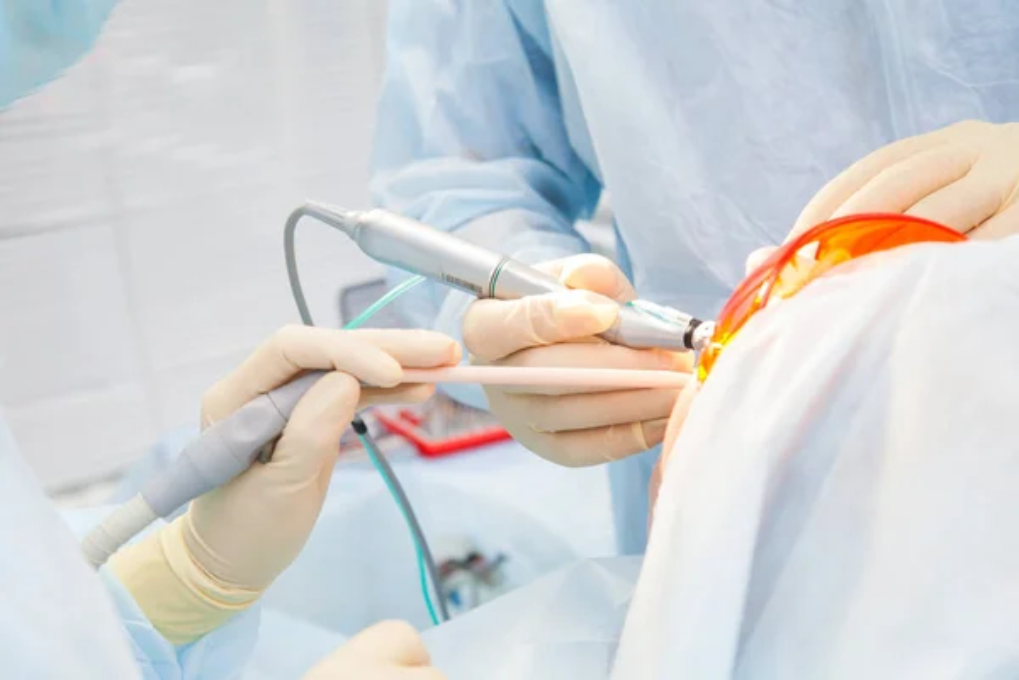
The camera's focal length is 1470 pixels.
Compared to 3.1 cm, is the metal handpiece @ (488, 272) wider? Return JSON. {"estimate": false}
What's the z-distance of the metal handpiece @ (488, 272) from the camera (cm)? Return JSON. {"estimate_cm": 61.4}
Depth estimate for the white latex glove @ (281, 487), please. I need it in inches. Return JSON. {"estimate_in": 22.8}
